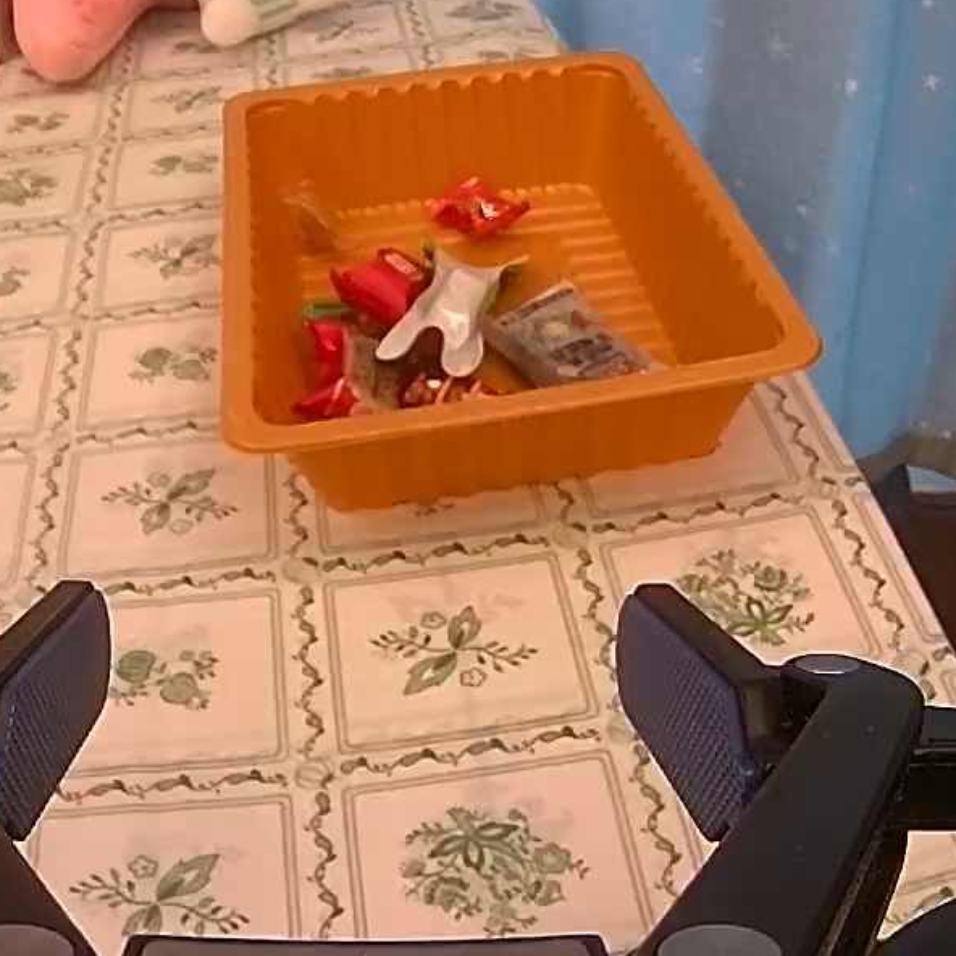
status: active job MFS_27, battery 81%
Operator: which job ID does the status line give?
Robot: MFS_27
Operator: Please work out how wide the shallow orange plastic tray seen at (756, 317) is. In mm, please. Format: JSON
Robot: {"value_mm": 212}
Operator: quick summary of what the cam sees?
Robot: An orange plastic bin holding a few small wrapped items sits on a floral-patterned tablecloth, with black gripper fingers in the foreground.
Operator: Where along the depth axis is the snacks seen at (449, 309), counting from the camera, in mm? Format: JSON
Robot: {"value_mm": 500}
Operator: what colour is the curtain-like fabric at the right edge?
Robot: It's light blue with small white stars.
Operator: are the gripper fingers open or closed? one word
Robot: Open
